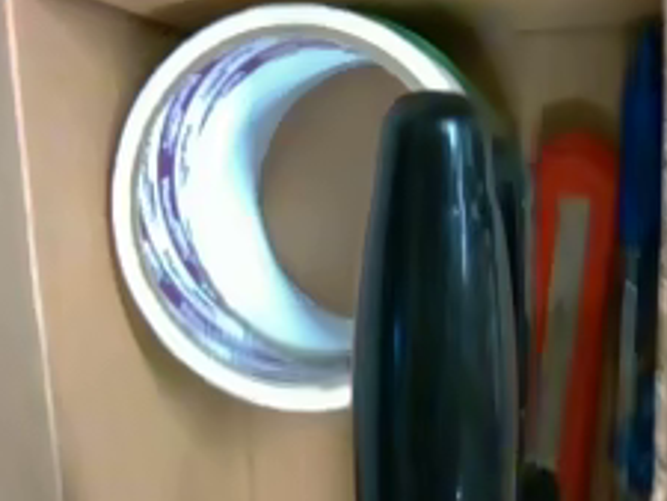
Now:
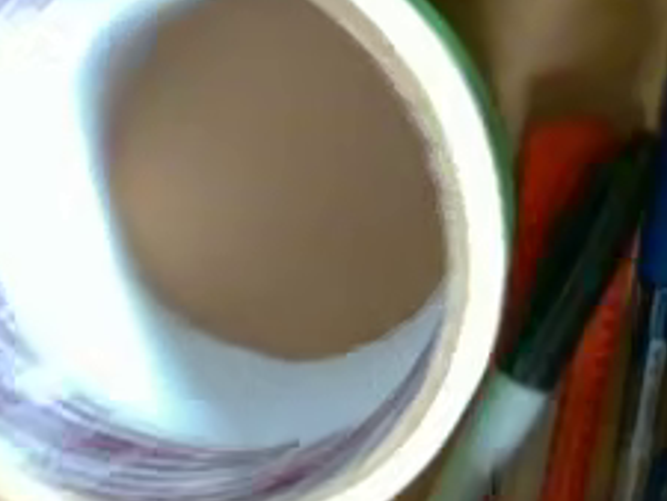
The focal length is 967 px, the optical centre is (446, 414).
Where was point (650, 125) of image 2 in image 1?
[616, 138]
